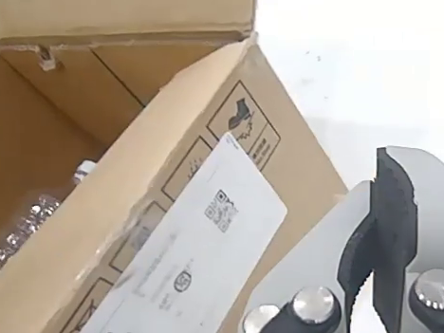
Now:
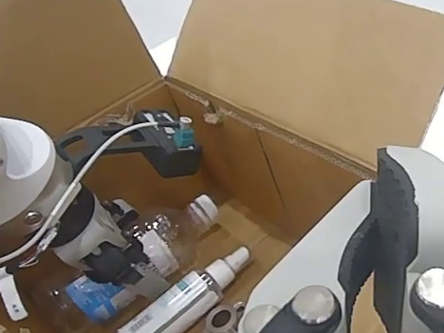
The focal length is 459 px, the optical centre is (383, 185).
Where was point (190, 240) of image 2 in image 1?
hidden
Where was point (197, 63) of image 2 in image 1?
[15, 10]
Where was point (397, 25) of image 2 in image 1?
out of view
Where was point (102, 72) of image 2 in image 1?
out of view
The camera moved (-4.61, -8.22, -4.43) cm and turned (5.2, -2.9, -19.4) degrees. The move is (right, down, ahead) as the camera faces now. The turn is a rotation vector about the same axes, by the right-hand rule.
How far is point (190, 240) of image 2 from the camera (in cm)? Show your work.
Same point in image 1: hidden, so can't triangulate
Depth ~ 50.1 cm
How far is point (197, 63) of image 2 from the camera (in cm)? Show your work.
Same point in image 1: (15, 10)
Lens distortion: too large to triangulate
Depth ~ 43.7 cm
